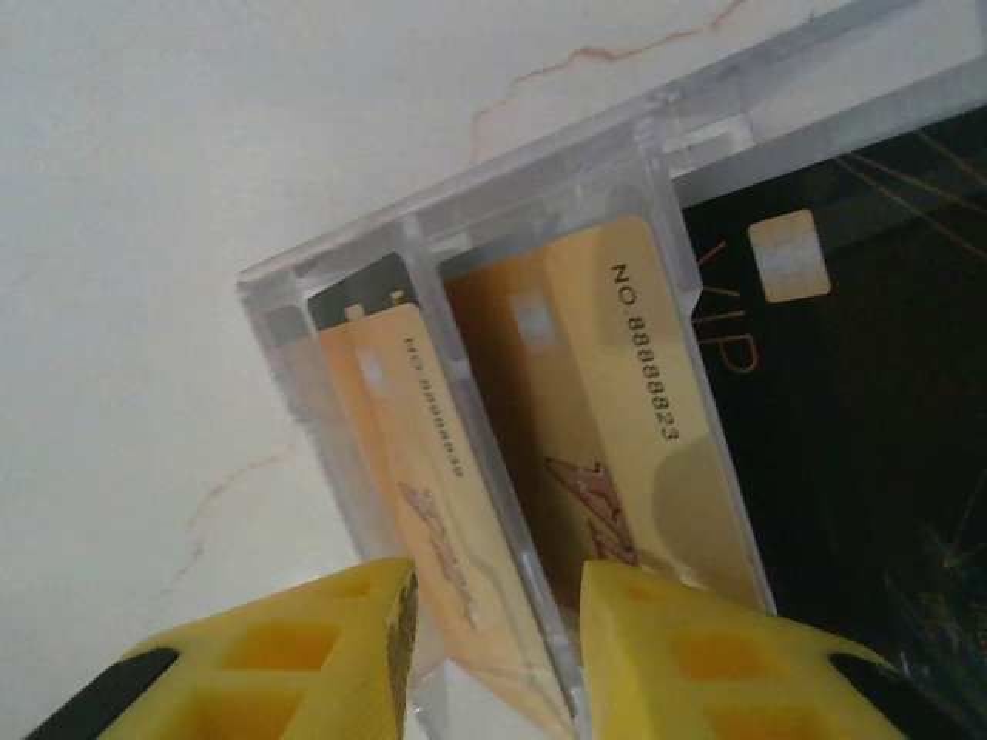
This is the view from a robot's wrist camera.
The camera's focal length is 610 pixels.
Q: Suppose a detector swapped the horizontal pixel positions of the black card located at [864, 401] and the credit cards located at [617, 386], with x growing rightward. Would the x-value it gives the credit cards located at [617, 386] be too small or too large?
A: too large
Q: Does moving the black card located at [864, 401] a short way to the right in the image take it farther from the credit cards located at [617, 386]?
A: yes
